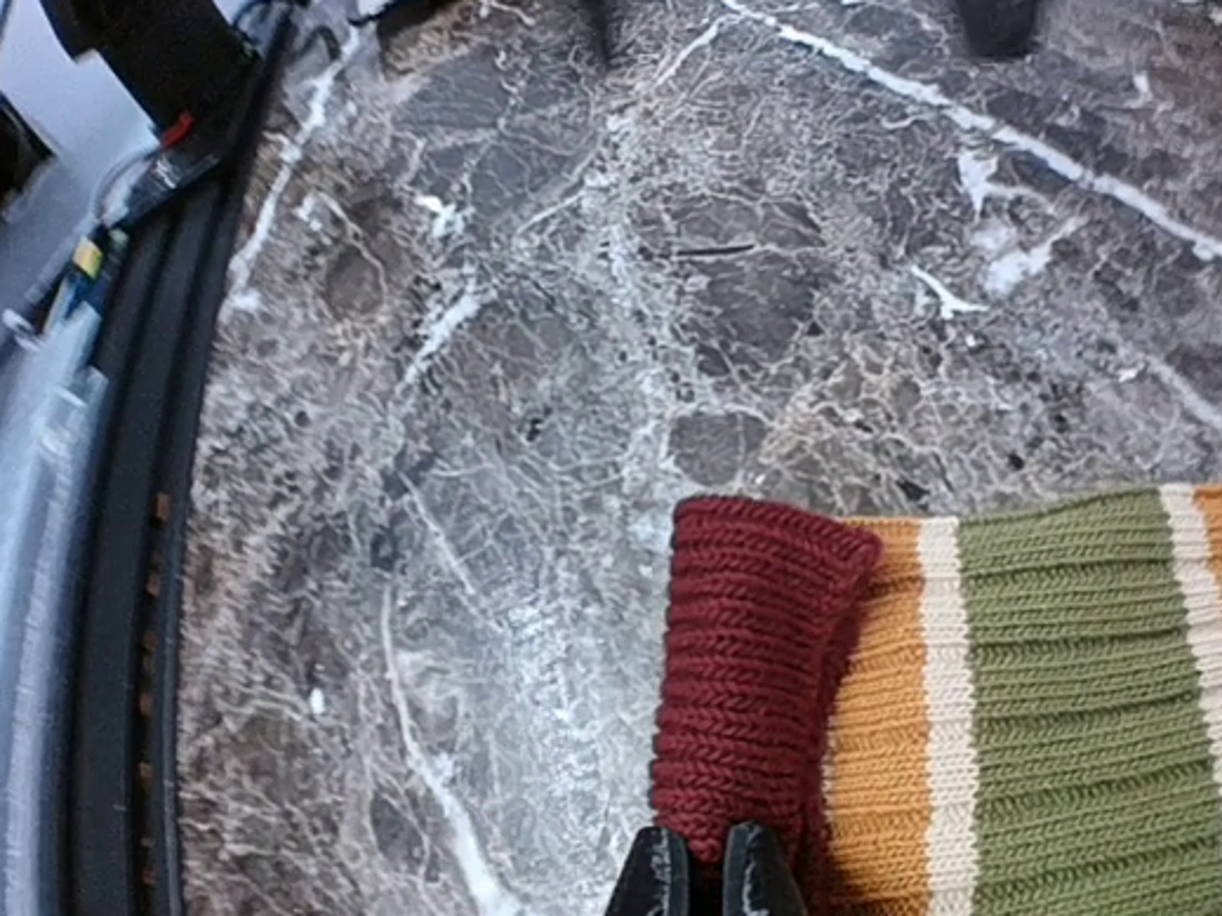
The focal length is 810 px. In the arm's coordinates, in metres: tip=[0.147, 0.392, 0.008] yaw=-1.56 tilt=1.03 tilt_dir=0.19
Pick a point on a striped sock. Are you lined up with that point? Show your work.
Striped sock: pixel (1105, 709)
Spot straight below the gripper: (708, 860)
Offset right in the picture ≈ 0.052 m
Offset up in the picture ≈ 0.014 m
Picture right, in the arm's axes = (cos(yaw), sin(yaw)) = (cos(-1.56), sin(-1.56)) = (0.011, -1.000)
Picture up, in the arm's axes = (-sin(yaw), cos(yaw)) = (1.000, 0.011)
Move = offset right · picture right + offset up · picture up = 0.052 · (0.011, -1.000) + 0.014 · (1.000, 0.011) = (0.015, -0.052) m
Goal = tip + move = (0.147, 0.392) + (0.015, -0.052) = (0.162, 0.340) m
Length of the move = √(0.015² + (-0.052)²) = 0.054 m
Lined up (within 0.02 m)? 0.054 ≥ 0.02, so no
